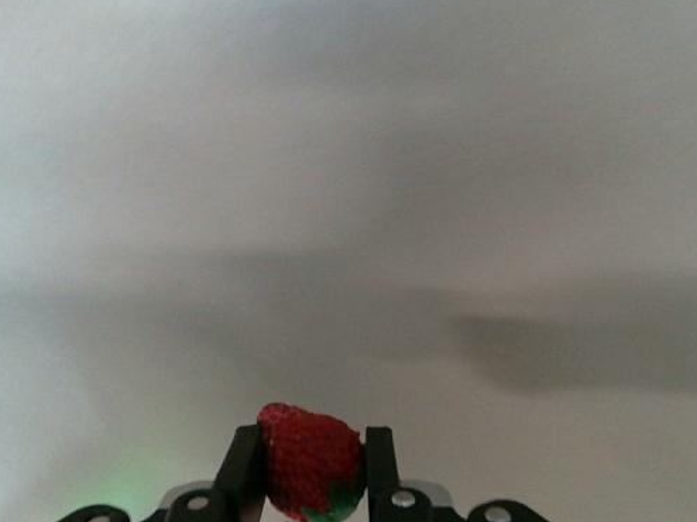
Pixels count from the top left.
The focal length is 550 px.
The camera sees pixel (546, 206) at a depth of 7 inches.
As for pixel (265, 10) and pixel (160, 127), the farther away is pixel (160, 127).
Depth comparison of pixel (343, 0) and pixel (154, 192): the farther is pixel (154, 192).
The z-distance from the camera to pixel (514, 494) is 9 inches.
